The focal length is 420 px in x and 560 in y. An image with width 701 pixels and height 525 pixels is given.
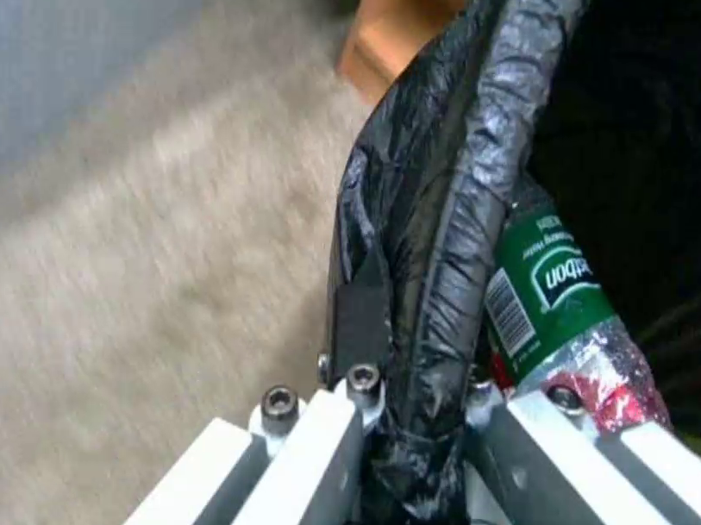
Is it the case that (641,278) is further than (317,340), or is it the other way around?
(317,340)

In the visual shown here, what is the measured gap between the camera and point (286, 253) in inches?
20.22

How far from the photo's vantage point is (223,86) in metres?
0.58

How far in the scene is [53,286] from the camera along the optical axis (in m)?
0.38

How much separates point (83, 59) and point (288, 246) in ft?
0.82

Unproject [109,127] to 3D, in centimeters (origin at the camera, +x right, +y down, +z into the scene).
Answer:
(-26.8, -11.3, 46.9)

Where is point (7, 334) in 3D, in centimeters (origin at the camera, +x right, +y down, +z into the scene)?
(-28.9, 4.6, 35.2)

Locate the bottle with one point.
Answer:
(553, 295)

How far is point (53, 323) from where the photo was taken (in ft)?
1.21

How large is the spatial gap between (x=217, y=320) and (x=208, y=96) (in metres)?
0.25

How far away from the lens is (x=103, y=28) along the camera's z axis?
41.5 centimetres

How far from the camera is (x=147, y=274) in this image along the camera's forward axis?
425mm

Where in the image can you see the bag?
(448, 226)

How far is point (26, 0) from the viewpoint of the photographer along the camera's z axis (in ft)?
1.04

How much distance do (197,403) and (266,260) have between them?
15.0 centimetres

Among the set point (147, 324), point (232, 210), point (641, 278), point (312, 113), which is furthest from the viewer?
point (312, 113)

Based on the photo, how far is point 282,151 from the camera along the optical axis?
0.58m
